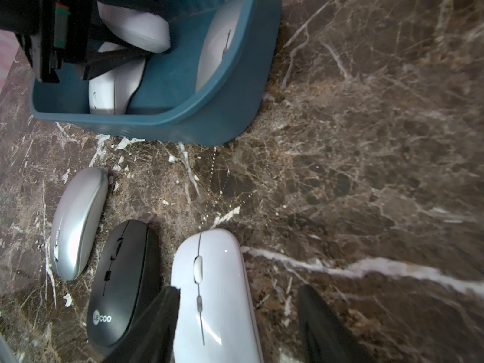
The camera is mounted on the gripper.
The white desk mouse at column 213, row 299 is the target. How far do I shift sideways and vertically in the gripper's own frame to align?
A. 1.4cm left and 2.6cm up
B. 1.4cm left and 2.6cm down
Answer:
B
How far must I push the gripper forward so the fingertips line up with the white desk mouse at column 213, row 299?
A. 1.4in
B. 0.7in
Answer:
B
